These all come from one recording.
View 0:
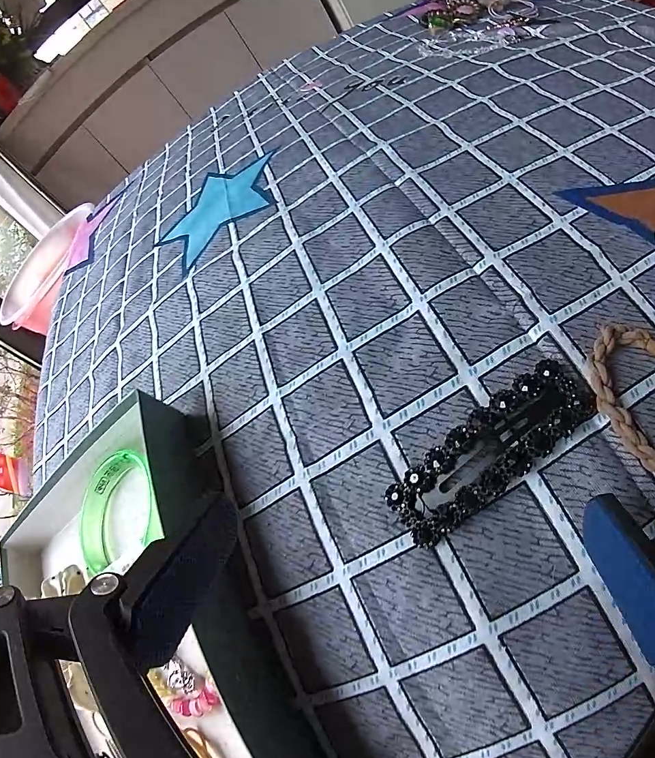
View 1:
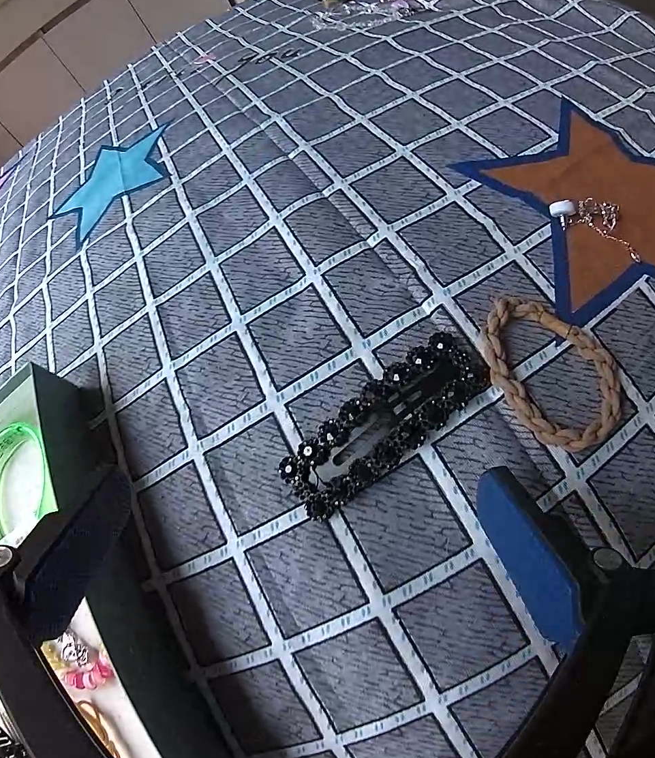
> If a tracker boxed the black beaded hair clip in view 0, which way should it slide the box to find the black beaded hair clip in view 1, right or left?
left
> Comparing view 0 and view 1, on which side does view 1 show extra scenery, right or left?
right
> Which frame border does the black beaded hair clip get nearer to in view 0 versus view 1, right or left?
right
